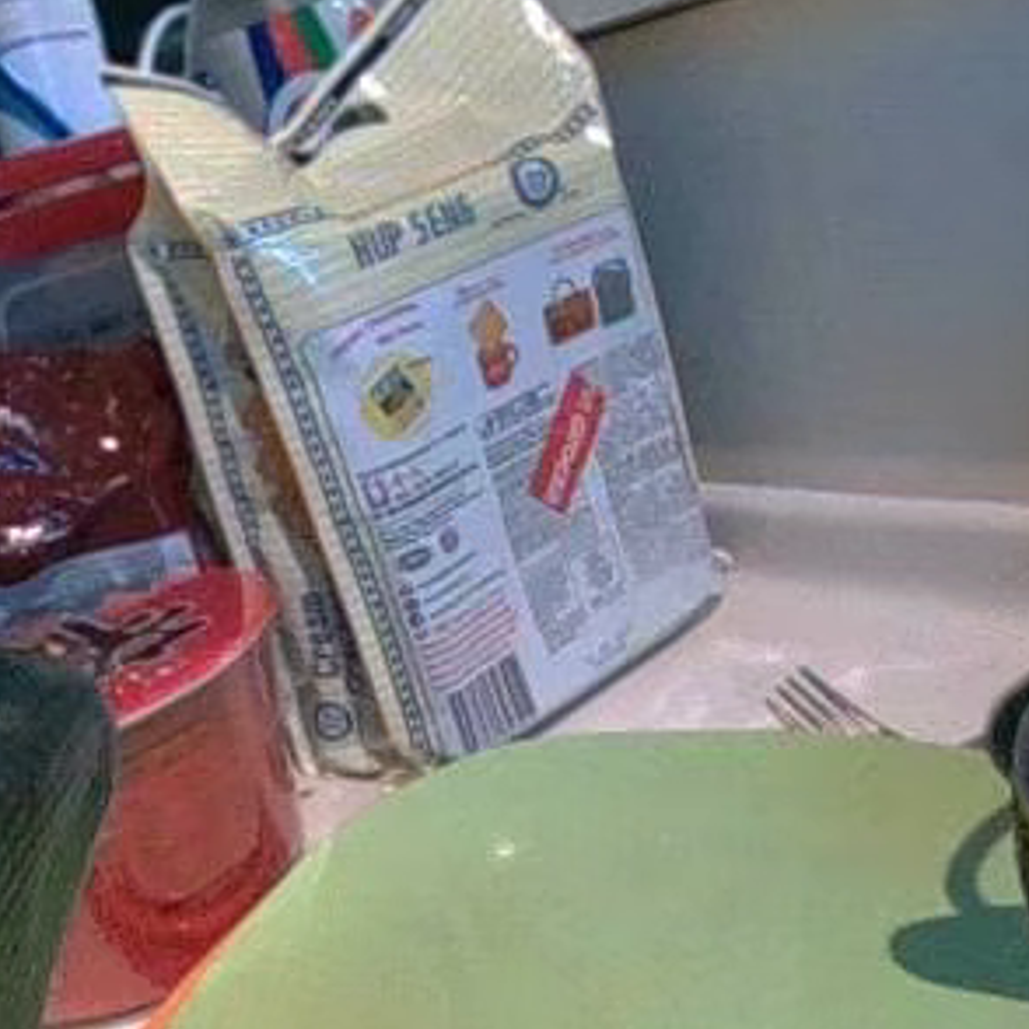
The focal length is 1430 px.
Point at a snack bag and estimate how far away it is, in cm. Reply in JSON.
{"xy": [425, 243], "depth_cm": 40.6}
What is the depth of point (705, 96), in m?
0.448
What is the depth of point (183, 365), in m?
0.436
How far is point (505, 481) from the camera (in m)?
0.434
